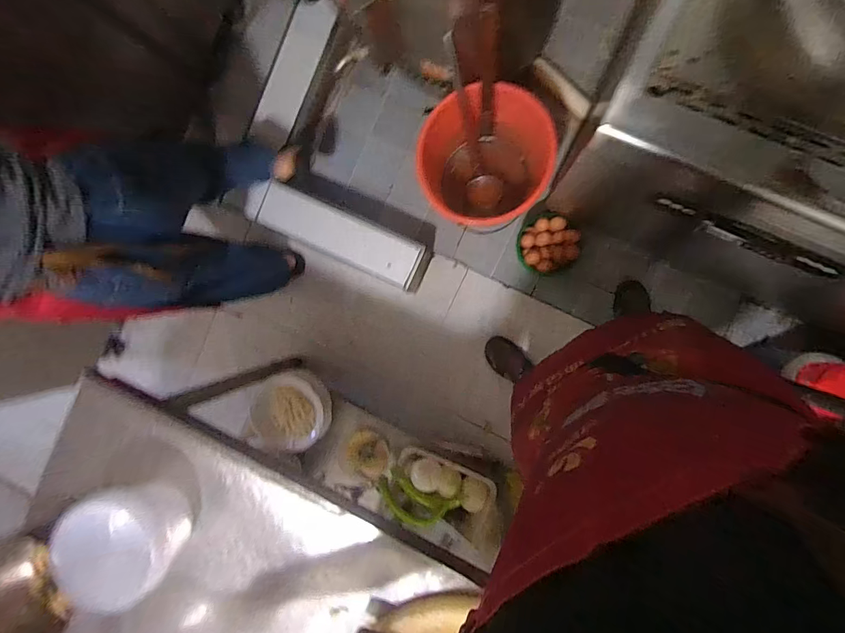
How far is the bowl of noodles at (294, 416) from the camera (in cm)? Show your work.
Edges: (249, 411), (332, 411)
Actual size ≈ 24.0 cm
Size in the image = 332 − 249 = 83 px
Focal length ≈ 400 px
Depth = focal length × actual size ÷ size in the image = 400 × 24.0 ÷ 83 = 115.7 cm
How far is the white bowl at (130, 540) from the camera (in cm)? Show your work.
Edges: (49, 536), (190, 536)
Actual size ≈ 22.7 cm
Size in the image = 190 − 49 = 141 px
Depth = focal length × actual size ÷ size in the image = 400 × 22.7 ÷ 141 = 64.4 cm
